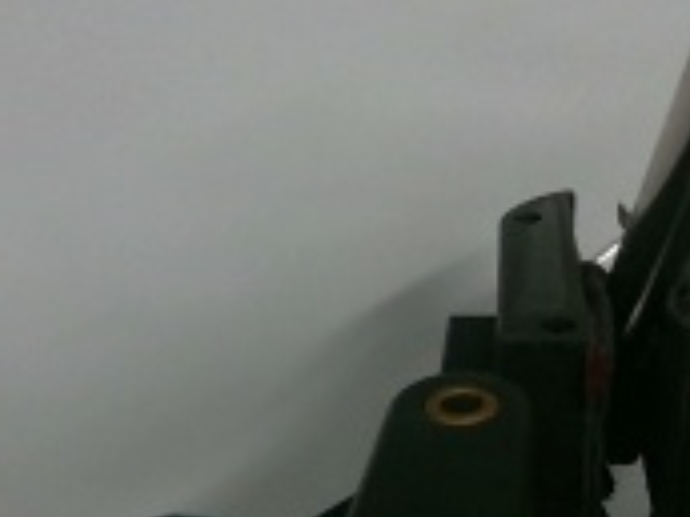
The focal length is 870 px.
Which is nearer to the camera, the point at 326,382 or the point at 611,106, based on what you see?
the point at 326,382

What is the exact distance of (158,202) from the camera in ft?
0.441

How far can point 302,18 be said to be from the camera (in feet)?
0.508

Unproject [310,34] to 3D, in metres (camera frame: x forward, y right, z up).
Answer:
(0.153, -0.005, 0.039)

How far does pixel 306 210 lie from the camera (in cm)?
13.3

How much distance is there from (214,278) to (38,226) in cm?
2.6

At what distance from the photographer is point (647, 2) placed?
155 millimetres

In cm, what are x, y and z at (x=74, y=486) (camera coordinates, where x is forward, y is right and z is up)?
(11.2, -3.1, -2.7)

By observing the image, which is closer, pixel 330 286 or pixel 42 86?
pixel 330 286

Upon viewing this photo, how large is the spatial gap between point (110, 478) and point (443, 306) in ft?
0.153

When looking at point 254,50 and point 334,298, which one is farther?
point 254,50

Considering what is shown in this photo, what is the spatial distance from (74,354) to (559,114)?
8.1 cm

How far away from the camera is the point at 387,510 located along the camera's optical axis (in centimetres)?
6.2

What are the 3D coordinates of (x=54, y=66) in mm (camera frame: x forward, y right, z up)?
(150, -45, 31)

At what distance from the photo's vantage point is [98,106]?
0.145m

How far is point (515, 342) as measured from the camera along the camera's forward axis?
0.078 metres

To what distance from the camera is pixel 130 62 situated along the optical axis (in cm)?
15.0

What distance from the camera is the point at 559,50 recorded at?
14.9cm
